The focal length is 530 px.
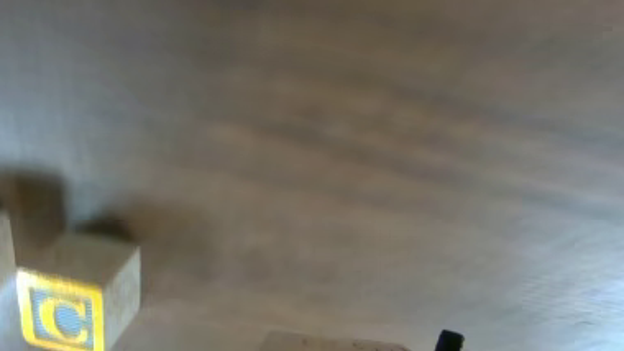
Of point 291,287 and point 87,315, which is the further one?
point 291,287

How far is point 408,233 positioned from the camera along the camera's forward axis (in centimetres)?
18.8

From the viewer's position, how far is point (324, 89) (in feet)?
0.574

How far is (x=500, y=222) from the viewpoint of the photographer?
182 mm

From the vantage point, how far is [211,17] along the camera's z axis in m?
0.173

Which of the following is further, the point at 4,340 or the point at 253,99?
the point at 4,340

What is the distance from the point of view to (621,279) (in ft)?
0.602

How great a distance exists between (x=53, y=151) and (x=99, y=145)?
0.019 metres

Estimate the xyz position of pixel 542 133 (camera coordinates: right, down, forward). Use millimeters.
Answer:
(74, -13, 171)

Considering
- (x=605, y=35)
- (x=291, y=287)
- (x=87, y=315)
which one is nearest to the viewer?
(x=605, y=35)

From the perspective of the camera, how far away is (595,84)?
0.164 metres

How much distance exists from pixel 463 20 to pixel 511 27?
0.014m

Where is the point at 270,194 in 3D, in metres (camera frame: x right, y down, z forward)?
(-0.015, 0.007, 0.190)

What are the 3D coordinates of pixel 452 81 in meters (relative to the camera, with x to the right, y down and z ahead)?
(0.044, -0.029, 0.169)

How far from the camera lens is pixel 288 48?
0.568ft

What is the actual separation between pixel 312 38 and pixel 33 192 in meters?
0.122

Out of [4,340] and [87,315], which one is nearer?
[87,315]

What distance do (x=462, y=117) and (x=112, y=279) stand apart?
0.131m

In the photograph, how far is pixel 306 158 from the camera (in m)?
0.183

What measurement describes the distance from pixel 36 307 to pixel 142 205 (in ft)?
0.166

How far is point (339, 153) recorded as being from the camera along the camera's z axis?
181 mm

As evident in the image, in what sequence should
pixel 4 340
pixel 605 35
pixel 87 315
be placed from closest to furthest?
pixel 605 35
pixel 87 315
pixel 4 340

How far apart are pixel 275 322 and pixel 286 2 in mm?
119
